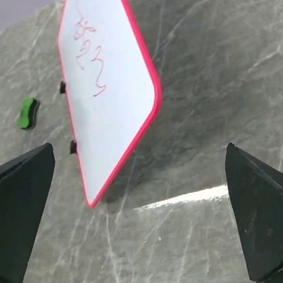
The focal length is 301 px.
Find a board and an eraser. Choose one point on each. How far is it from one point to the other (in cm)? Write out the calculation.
Board: at (109, 109), depth ~ 40.4 cm
Eraser: at (27, 113), depth ~ 67.6 cm
Gap across the image ~ 22.3 cm
Depth gap = 67.6 - 40.4 = 27.2 cm
Total distance = sqrt(gap across the image**2 + depth gap**2) = sqrt(22.3**2 + 27.2**2) = 35.2 cm
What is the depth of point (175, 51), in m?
0.55
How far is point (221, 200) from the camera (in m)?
0.42
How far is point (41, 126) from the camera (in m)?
0.67
